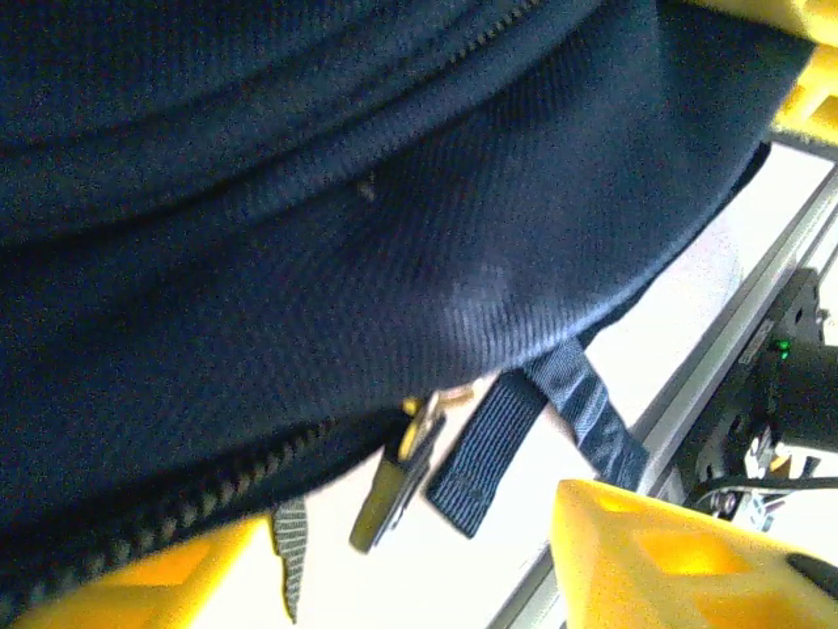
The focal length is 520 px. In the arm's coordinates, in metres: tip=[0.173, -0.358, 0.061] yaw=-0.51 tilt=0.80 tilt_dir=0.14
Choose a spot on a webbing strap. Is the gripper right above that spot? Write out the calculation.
Webbing strap: at (491, 452)
Where the gripper would land: (319, 452)
Gap right in the image ≈ 0.061 m
Gap up in the image ≈ -0.012 m
Image right, in the arm's axes = (cos(yaw), sin(yaw)) = (cos(-0.51), sin(-0.51)) = (0.873, -0.488)
Image up, in the arm's axes = (-sin(yaw), cos(yaw)) = (0.488, 0.873)
Move = gap right × image right + gap up × image up = 0.061 × (0.873, -0.488) + (-0.012) × (0.488, 0.873) = (0.047, -0.040) m
Goal = tip + move = (0.173, -0.358) + (0.047, -0.040) = (0.220, -0.398) m
Length of the move = √(0.047² + (-0.040)²) = 0.062 m
Lined up (within 0.02 m)? 0.062 ≥ 0.02, so no
